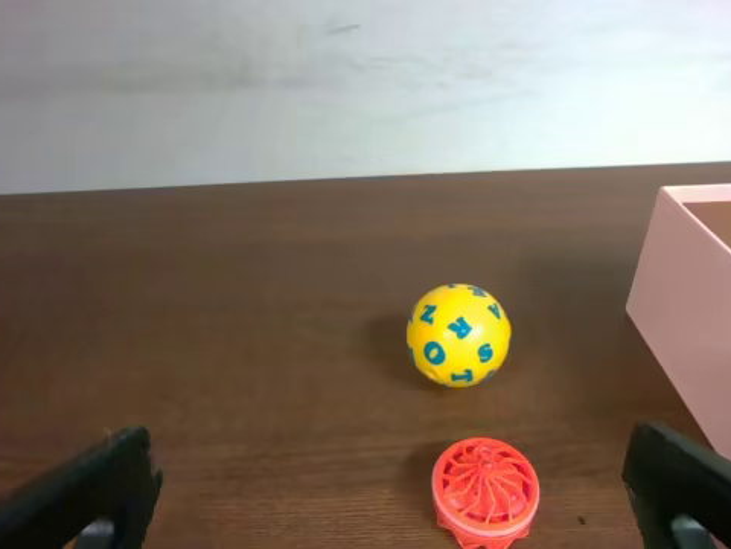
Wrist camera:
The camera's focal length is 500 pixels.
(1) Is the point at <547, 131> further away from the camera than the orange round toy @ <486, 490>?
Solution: Yes.
